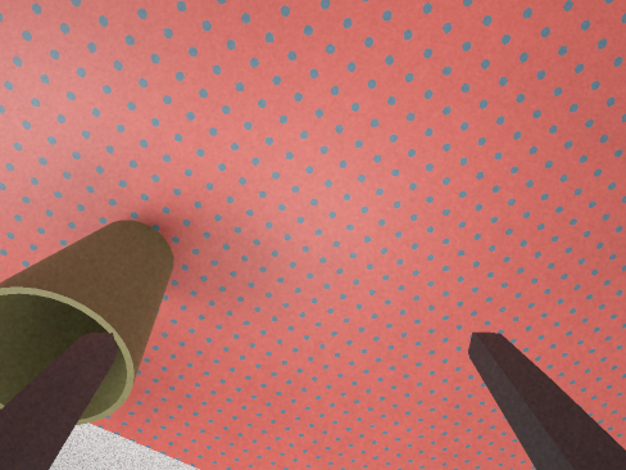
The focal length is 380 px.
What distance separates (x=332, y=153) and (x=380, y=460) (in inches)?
11.08

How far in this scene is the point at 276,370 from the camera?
0.29 metres

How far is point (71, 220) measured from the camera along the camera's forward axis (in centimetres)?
23.9

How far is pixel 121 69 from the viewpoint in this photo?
0.21 meters

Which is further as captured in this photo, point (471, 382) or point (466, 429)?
point (466, 429)

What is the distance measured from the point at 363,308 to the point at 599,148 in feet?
0.58

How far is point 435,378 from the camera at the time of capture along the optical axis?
305 millimetres

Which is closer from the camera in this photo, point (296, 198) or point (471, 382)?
point (296, 198)

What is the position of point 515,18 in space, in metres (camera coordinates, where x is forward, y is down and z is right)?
(0.210, -0.113, 0.105)

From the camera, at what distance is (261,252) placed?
25.4 cm

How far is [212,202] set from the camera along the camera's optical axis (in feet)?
0.79

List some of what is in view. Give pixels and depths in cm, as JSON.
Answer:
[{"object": "cup", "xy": [44, 328], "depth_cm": 19.7}]

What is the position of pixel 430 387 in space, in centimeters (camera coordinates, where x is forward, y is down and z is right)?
(30.9, 12.4, 9.5)

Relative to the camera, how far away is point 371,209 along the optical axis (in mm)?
247

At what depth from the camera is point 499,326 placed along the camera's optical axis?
0.29 meters

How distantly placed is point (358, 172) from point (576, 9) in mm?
137

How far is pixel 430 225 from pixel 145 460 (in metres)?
1.89
